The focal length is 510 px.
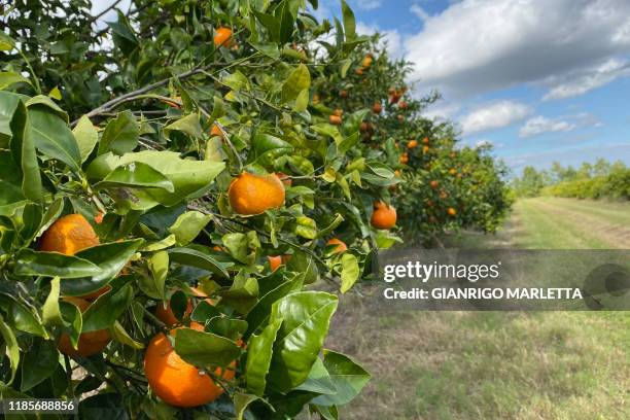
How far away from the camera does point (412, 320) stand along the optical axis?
443 centimetres

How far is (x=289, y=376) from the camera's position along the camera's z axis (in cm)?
50

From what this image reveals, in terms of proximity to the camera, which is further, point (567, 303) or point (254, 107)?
point (567, 303)

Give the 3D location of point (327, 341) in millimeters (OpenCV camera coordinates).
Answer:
(99, 1009, 3926)

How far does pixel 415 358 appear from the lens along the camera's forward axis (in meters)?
3.52

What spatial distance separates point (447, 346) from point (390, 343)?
42 centimetres

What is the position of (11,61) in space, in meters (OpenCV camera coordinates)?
(-0.86, -0.42, 1.44)

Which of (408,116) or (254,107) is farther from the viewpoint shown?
(408,116)

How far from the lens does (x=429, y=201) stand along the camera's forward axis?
18.1ft

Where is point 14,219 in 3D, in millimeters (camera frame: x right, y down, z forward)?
(-293, 10, 498)

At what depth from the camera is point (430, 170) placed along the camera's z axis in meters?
5.57

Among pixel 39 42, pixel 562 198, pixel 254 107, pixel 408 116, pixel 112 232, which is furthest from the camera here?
pixel 562 198

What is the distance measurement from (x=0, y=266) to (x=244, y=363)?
10.1 inches

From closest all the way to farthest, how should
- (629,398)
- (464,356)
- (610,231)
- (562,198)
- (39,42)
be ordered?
(39,42), (629,398), (464,356), (610,231), (562,198)

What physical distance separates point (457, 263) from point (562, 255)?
9.27 ft

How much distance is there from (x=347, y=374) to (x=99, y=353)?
332 millimetres

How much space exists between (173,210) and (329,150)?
1.81 feet

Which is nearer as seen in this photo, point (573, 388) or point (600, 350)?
point (573, 388)

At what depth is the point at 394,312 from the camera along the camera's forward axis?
4707mm

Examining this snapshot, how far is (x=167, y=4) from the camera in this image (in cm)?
151

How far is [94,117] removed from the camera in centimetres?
114

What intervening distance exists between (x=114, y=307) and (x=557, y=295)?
5.60m

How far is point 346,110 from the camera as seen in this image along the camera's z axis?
4.27 m
